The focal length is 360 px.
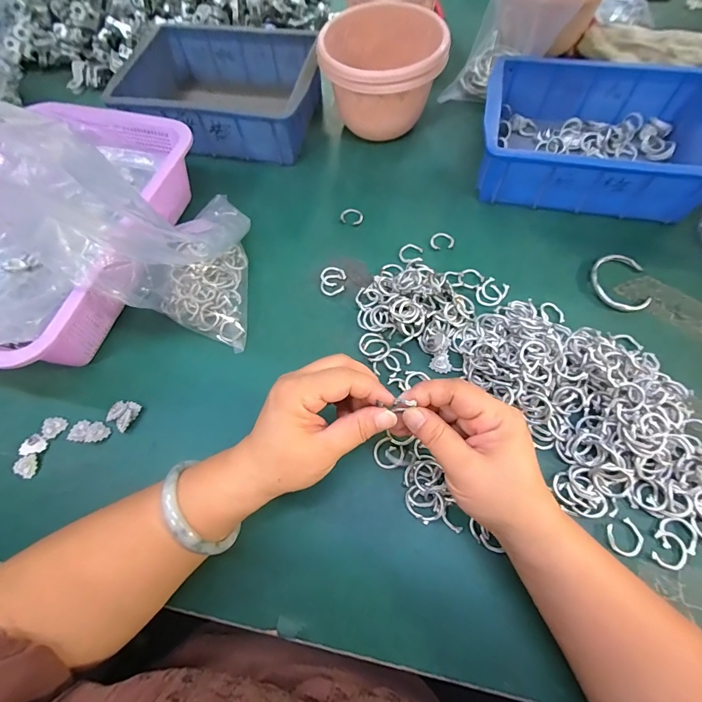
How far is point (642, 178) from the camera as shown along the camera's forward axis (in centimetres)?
36.5

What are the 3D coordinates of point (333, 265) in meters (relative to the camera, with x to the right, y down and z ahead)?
(-0.020, -0.094, 0.400)

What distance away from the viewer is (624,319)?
357mm

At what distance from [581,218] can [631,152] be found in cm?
12.0

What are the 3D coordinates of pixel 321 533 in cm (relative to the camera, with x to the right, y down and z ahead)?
(-2.4, 14.6, 29.0)

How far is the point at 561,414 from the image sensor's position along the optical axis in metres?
0.317

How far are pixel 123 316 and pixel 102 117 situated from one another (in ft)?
0.792

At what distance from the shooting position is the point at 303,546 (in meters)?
0.286

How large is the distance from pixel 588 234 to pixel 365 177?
27.0 centimetres

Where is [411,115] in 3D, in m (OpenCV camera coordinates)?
(0.076, -0.296, 0.457)

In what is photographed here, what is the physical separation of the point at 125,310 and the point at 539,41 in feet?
1.853

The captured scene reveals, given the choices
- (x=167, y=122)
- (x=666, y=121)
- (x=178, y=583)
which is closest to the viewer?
(x=178, y=583)

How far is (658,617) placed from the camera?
208 mm

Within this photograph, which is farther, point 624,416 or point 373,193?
point 373,193

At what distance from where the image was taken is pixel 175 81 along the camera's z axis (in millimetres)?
530

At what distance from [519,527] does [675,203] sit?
385 mm

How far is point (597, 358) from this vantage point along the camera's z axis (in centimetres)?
30.5

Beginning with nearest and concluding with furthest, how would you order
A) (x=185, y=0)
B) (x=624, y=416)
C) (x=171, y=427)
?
1. (x=624, y=416)
2. (x=171, y=427)
3. (x=185, y=0)

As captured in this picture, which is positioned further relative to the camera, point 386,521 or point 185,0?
point 185,0

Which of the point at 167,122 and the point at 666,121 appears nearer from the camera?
the point at 167,122

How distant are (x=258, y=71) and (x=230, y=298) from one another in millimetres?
377

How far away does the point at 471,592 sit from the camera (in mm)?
269

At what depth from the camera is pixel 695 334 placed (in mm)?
345
